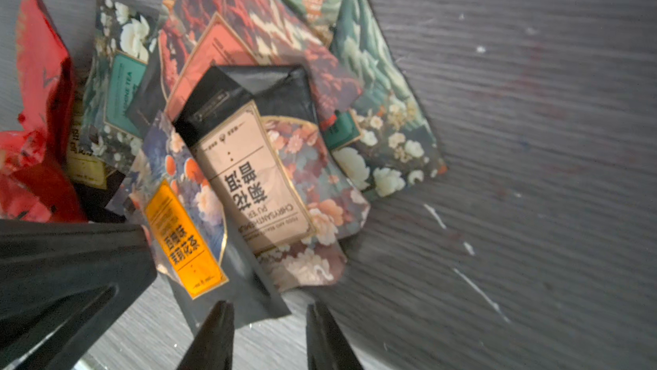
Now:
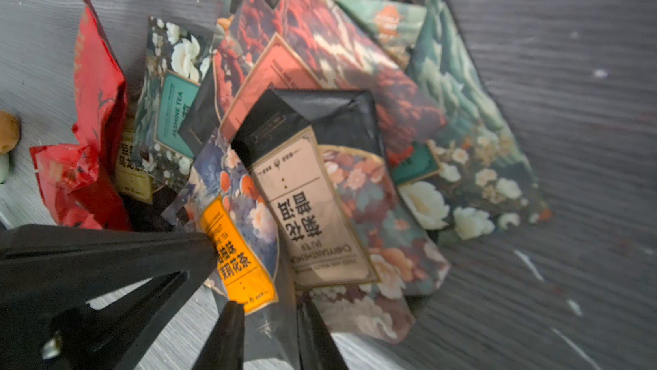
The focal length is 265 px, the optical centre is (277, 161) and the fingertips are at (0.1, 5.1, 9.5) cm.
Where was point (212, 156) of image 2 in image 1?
[157, 140]
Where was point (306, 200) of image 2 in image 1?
[252, 168]
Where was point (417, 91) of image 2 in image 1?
[337, 65]
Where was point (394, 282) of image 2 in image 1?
[329, 230]
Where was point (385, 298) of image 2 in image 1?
[322, 246]
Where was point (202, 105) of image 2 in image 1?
[149, 84]
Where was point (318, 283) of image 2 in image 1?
[265, 247]
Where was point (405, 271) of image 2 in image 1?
[337, 218]
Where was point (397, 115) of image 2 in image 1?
[322, 87]
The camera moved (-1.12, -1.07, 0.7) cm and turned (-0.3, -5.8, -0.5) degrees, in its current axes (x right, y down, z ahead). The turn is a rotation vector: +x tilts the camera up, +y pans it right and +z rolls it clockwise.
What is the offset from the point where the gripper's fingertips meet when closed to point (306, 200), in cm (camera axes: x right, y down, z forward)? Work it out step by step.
In image 1: (252, 168)
Lens distortion: small, but non-square pixels can throw off triangulation
Estimated depth ≈ 8.8 cm
Right of the camera = (x - centre x) * depth / focal length = (306 - 277) * 8.8 / 265 = 1.0 cm
Down from the camera = (y - centre y) * depth / focal length = (200 - 161) * 8.8 / 265 = 1.3 cm
From the fingertips = (right, down, depth) - fingertips = (1.0, 1.3, 8.8) - (0.1, 5.1, 9.5) = (0.9, -3.8, -0.7) cm
Between the fingers? no
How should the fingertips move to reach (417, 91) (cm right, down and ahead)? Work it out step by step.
In image 1: (337, 65)
Lens distortion: small
Corrected for the turn = (337, 65) rotated by (0.3, 5.8, 0.5) degrees = (367, 61)
Parallax in x = 367 - 417 = -50 px
Pixels from centre = 367 - 277 = 90 px
Depth = (focal length * move right - pixels from centre * move ahead) / parallax = (265 * (-1.12) - 90 * 0.7) / (-50) = (-296.8 - 63) / (-50) = -359.8 / (-50) = 7.2 cm
Right of the camera = (x - centre x) * depth / focal length = (417 - 277) * 7.2 / 265 = 3.8 cm
Down from the camera = (y - centre y) * depth / focal length = (91 - 161) * 7.2 / 265 = -1.9 cm
From the fingertips = (right, down, depth) - fingertips = (3.8, -1.9, 7.2) - (0.1, 5.1, 9.5) = (3.7, -7.0, -2.3) cm
Between the fingers? no
